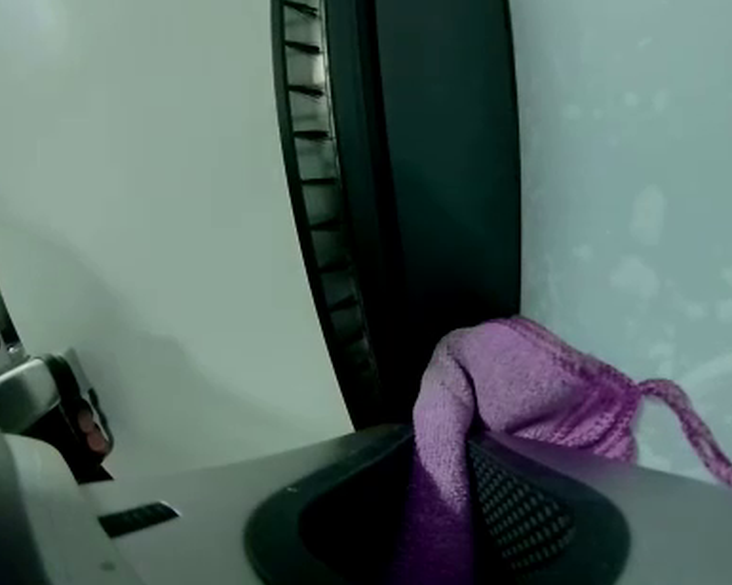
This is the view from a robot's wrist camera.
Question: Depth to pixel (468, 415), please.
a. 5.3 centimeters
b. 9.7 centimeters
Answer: b. 9.7 centimeters

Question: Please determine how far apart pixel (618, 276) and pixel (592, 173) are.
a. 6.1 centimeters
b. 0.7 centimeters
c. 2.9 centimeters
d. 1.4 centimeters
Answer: c. 2.9 centimeters

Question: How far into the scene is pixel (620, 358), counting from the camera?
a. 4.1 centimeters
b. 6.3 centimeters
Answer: b. 6.3 centimeters

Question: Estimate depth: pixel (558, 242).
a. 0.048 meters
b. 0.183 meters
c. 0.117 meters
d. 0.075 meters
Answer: d. 0.075 meters

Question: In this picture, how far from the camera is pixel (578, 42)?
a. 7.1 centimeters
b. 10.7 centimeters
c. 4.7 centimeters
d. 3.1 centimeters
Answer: c. 4.7 centimeters

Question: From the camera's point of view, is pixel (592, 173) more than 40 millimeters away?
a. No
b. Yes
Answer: b. Yes

